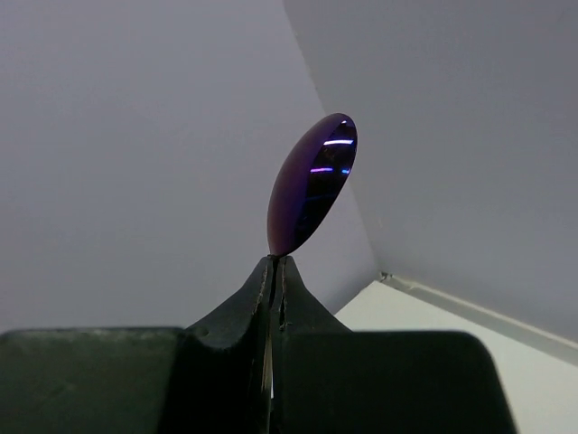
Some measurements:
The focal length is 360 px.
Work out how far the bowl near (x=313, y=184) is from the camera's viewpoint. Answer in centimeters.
12 cm or so.
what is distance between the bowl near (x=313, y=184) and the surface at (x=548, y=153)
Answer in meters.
Best guess: 0.32 m.
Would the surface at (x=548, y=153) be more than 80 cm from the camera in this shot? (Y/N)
N.
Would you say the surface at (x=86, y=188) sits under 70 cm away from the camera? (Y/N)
Y.
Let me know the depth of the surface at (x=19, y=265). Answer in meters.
Close to 0.37 m.
